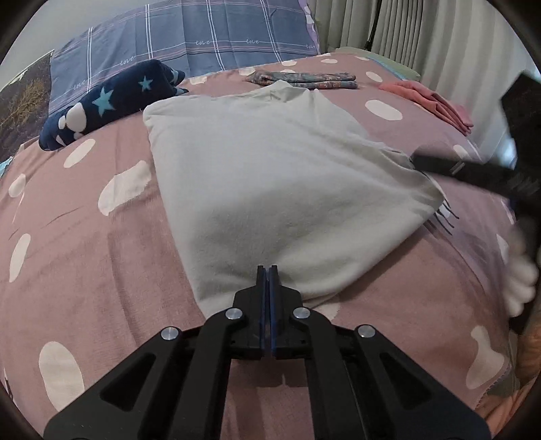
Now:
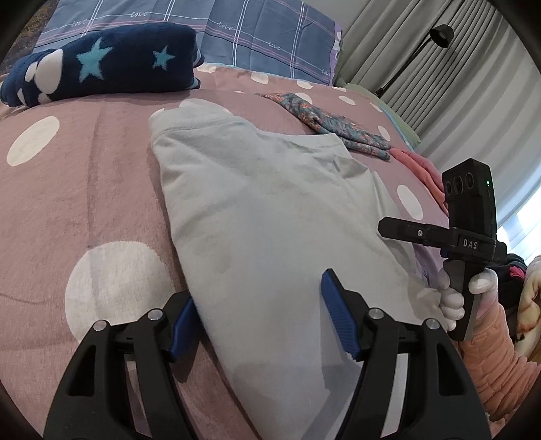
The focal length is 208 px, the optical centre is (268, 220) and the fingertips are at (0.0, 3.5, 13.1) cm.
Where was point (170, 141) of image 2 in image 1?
[150, 116]
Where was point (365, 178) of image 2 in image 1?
[302, 97]
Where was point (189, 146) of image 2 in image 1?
[161, 115]
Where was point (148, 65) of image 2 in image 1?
[139, 91]
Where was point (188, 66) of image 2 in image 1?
[165, 83]
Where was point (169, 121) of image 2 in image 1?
[149, 109]
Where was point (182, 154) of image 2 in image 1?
[158, 120]
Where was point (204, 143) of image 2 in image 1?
[170, 112]
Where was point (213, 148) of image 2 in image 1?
[176, 112]
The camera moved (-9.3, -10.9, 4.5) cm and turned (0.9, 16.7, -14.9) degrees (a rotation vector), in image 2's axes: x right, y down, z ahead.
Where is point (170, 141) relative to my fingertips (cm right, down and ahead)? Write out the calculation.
Same point in image 1: (150, 116)
Lens distortion: too large to triangulate
Depth by eye ≈ 11.2 cm
Right of the camera ≈ -6.0 cm
Down from the camera ≈ -4.8 cm
Offset = (right, down, depth) - fingertips = (-6.0, -4.8, 11.2) - (0.0, 3.5, 13.1) = (-6.0, -8.3, -1.9) cm
Between the fingers? no
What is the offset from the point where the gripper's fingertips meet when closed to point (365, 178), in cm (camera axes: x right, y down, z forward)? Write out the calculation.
Same point in image 1: (302, 97)
Lens distortion: significant, but it mostly cancels in the depth
With the camera's turn undone = (302, 97) rotated by (-0.9, -16.7, 14.9) degrees = (271, 109)
Parallax in x = 271 - 365 = -94 px
Pixels from centre = 271 - 268 = 3 px
Depth = (focal length * move right - pixels from centre * move ahead) / parallax = (208 * (-9.3) - 3 * 4.5) / (-94) = (-1934.4 - 13.5) / (-94) = -1947.9 / (-94) = 20.7 cm
Right of the camera ≈ 10.6 cm
Down from the camera ≈ -4.6 cm
Offset = (right, down, depth) - fingertips = (10.6, -4.6, 20.7) - (0.0, 3.5, 13.1) = (10.6, -8.1, 7.6) cm
Between the fingers? no
